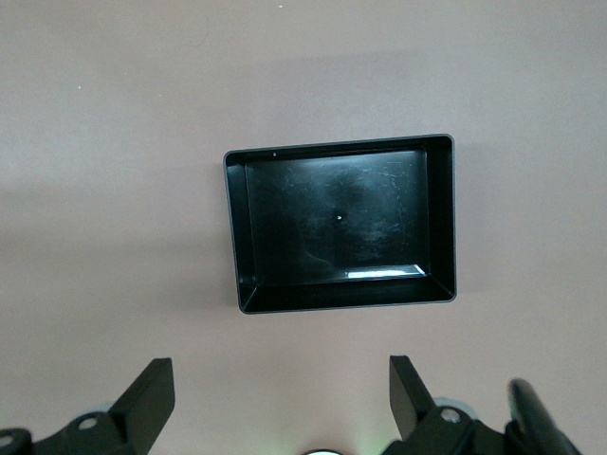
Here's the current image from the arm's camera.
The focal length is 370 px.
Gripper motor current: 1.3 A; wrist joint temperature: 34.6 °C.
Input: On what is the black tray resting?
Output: The black tray is resting on a plain, light-coloured surface.
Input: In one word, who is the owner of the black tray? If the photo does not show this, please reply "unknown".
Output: Unknown
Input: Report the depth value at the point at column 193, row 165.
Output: 0.628 m
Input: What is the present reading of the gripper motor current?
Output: The gripper motor current is 1.3 A.
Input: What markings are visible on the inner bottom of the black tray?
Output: Faint, light scratches and scuffs
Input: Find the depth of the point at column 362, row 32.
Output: 0.584 m
